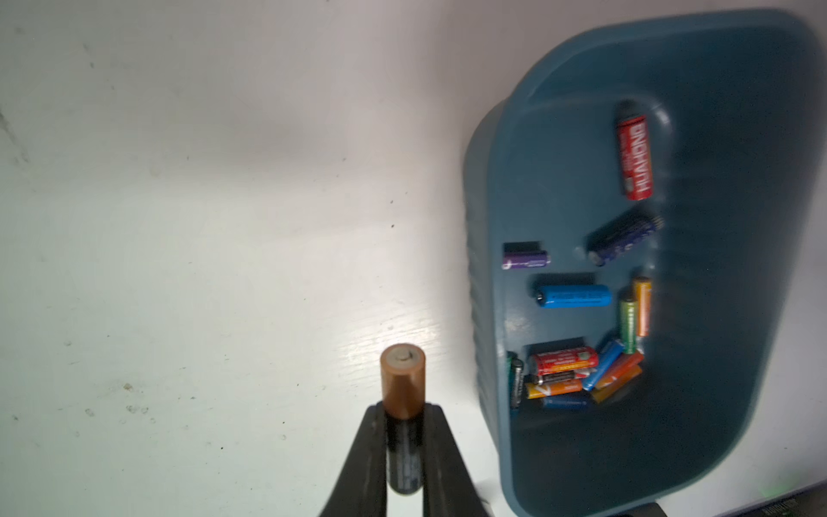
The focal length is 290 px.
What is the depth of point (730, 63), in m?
0.143
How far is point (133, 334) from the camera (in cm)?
16.5
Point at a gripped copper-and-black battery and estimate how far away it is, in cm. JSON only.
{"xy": [403, 377], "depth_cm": 8.2}
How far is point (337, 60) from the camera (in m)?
0.146
